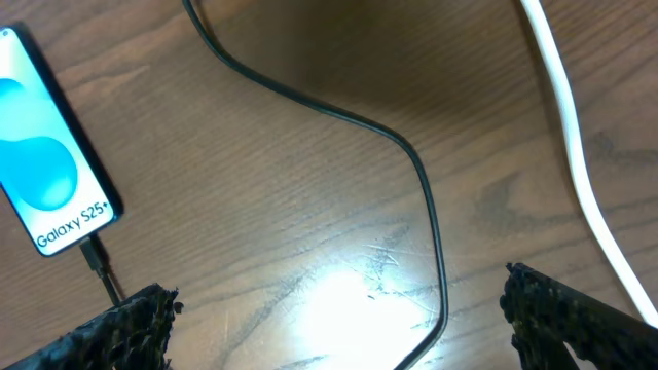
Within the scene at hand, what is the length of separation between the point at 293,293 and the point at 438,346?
0.108 metres

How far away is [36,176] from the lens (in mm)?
240

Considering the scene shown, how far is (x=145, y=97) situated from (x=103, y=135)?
0.143 ft

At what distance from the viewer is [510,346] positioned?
22.7cm

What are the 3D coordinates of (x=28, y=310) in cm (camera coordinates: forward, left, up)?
(26.2, 23.6, -10.1)

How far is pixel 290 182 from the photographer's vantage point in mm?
231

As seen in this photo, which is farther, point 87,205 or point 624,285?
point 87,205

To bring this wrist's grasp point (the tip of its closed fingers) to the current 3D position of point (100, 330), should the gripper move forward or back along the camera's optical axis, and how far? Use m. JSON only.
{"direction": "back", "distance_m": 0.026}

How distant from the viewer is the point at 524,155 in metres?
0.214

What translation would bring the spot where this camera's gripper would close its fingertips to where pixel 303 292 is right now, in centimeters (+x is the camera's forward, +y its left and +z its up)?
(14.3, 1.6, -4.3)

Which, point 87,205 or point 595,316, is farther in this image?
point 87,205

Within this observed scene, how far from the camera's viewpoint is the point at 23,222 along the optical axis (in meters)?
0.246

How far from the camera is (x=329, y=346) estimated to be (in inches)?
9.45

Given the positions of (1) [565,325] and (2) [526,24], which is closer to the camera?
(1) [565,325]

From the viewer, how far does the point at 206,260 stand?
0.243 metres

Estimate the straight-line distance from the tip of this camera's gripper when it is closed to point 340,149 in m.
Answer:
0.144

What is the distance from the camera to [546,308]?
0.249 feet

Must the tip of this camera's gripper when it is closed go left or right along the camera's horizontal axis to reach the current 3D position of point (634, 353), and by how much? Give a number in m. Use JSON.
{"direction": "right", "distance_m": 0.053}

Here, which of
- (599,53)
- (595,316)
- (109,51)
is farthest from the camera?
(109,51)

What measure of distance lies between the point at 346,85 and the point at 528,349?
17.9 centimetres

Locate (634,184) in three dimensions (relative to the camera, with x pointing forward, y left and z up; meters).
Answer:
(0.209, -0.195, 0.000)

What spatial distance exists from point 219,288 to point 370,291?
0.110 metres

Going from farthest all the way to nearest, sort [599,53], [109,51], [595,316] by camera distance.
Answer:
1. [109,51]
2. [599,53]
3. [595,316]

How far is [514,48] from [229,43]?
18.6cm

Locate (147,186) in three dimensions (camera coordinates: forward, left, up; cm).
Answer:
(24.3, 13.0, -0.2)

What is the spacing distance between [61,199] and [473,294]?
300mm

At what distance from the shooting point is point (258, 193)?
0.235 meters
